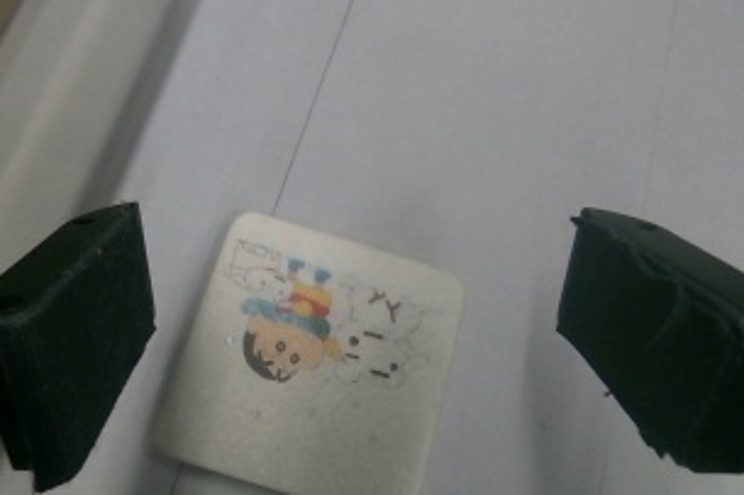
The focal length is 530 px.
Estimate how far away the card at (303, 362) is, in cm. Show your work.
Physical size ≈ 5.8 cm
Edge pixels: (194, 328), (441, 406)
Apparent size = sqrt((441 - 194)^2 + (406 - 328)^2) = 259 px
Depth = focal length * physical size / apparent size = 530 * 5.8 / 259 = 11.9 cm
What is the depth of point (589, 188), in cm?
14.0
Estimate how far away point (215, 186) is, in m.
0.132
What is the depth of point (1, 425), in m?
0.069
